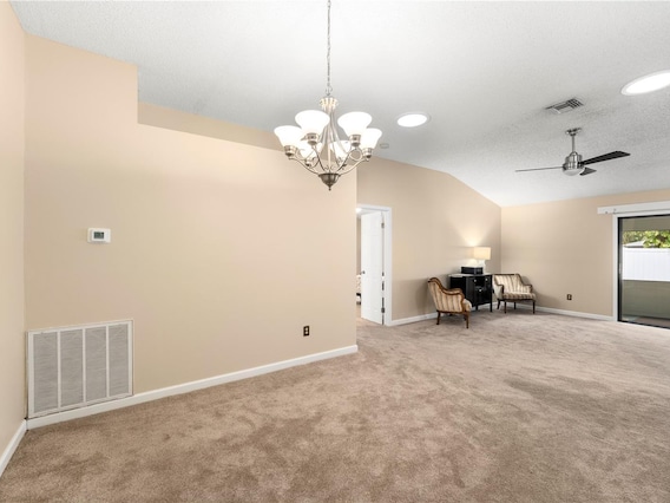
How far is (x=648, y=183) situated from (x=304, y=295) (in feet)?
20.0

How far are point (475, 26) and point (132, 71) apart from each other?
2.72 meters

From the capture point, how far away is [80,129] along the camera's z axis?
8.19 feet

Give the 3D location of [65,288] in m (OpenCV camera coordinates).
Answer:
(-2.08, 0.29, 2.43)

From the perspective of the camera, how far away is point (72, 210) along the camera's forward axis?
8.05ft

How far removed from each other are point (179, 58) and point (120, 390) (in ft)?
9.03

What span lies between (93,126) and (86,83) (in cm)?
34

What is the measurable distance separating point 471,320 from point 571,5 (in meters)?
4.92

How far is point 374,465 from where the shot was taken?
194cm

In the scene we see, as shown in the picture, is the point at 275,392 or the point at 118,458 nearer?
the point at 118,458

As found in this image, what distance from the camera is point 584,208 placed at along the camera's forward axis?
632 centimetres

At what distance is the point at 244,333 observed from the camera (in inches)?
129

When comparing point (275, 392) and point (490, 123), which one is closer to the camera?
point (275, 392)

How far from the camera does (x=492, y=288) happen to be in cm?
678

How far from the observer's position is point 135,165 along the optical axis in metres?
2.69

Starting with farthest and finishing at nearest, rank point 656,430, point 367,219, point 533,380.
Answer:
point 367,219 > point 533,380 > point 656,430

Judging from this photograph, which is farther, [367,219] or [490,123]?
[367,219]

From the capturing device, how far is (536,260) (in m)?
7.00

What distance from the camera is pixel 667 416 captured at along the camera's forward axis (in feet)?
8.39

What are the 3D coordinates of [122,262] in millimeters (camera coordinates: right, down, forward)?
(-1783, 94, 2642)

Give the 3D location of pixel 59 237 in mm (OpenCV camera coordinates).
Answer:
(-2106, -103, 2409)

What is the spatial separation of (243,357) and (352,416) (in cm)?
132

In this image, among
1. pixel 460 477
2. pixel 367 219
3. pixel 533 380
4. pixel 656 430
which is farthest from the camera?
pixel 367 219
